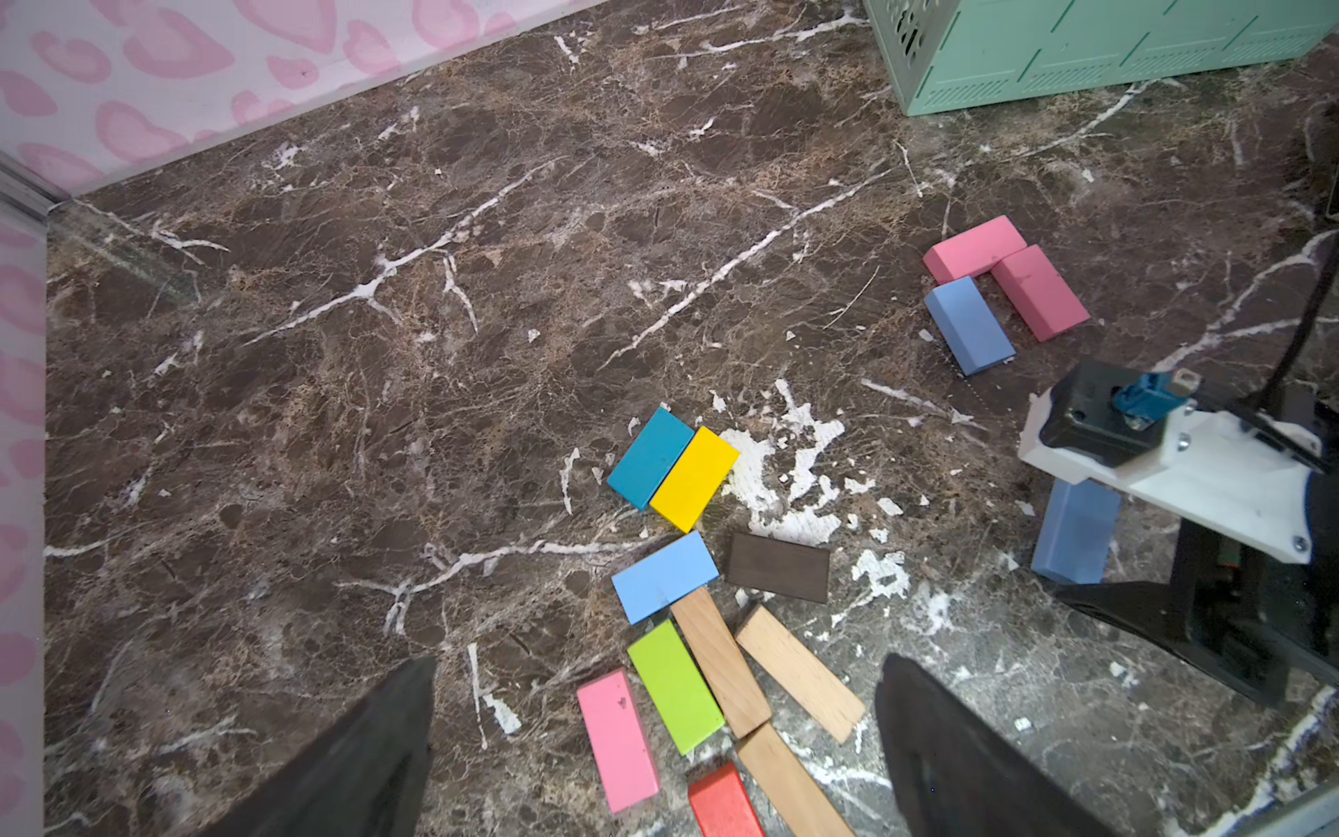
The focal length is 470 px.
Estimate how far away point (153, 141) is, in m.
0.44
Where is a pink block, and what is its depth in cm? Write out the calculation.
Position in the image: (625, 762)
Opposite edges: (592, 748), (644, 733)
Span in pixels = √((644 - 592)² + (748 - 733)²) = 54 px
Actual span ≈ 3.0 cm
Distance from the camera = focal length · actual span / span in pixels = 470 · 3.0 / 54 = 26.1 cm
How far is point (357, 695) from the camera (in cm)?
29.1
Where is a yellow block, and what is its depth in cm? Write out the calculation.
Position in the image: (708, 457)
Opposite edges: (667, 520), (721, 440)
Span in pixels = √((721 - 667)² + (520 - 440)²) = 97 px
Actual span ≈ 5.9 cm
Distance from the camera = focal length · actual span / span in pixels = 470 · 5.9 / 97 = 28.6 cm
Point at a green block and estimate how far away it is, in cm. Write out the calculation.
Position in the image: (667, 669)
Opposite edges: (653, 700), (700, 674)
Span in pixels = √((700 - 653)² + (700 - 674)²) = 54 px
Actual span ≈ 3.0 cm
Distance from the camera = focal length · actual span / span in pixels = 470 · 3.0 / 54 = 26.1 cm
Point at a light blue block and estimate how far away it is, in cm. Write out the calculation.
Position in the image: (676, 568)
Opposite edges: (621, 601), (708, 552)
Span in pixels = √((708 - 621)² + (601 - 552)²) = 100 px
Actual span ≈ 5.9 cm
Distance from the camera = focal length · actual span / span in pixels = 470 · 5.9 / 100 = 27.7 cm
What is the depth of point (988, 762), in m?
0.07
